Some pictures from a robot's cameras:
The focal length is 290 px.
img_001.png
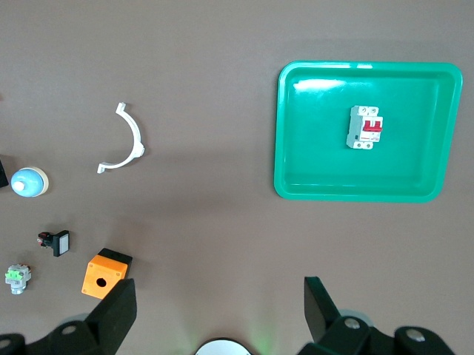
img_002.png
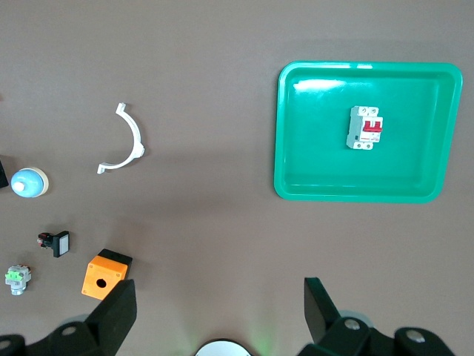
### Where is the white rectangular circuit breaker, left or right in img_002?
Right

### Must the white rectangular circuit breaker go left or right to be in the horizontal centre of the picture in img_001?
Left

